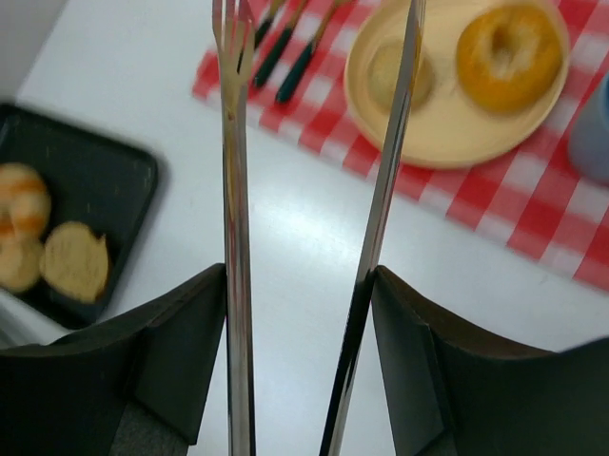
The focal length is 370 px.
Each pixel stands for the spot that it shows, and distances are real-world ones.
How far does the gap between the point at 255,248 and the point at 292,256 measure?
1.74 inches

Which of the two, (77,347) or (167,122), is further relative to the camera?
(167,122)

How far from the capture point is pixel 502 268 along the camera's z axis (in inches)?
13.02

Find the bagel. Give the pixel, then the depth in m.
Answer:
(509, 52), 0.320 m

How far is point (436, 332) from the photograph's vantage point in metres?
0.081

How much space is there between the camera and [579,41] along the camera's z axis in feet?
1.110

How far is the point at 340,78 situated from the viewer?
40.5 centimetres

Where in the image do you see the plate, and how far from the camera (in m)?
(448, 143), 0.351 m

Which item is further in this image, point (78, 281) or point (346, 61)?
point (78, 281)

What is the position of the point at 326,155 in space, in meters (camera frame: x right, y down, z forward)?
(0.014, -0.073, 0.387)

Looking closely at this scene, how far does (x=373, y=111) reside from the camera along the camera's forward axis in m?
0.376

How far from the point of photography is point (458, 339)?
76 mm

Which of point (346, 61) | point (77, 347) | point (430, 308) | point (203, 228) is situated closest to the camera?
point (77, 347)

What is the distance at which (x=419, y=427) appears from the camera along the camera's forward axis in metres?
0.082

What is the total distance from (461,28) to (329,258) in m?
0.265

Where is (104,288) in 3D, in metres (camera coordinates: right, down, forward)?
(-0.243, 0.073, 0.431)

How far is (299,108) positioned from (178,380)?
0.358 metres

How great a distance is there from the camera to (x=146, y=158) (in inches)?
18.30

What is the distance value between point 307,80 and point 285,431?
0.369m
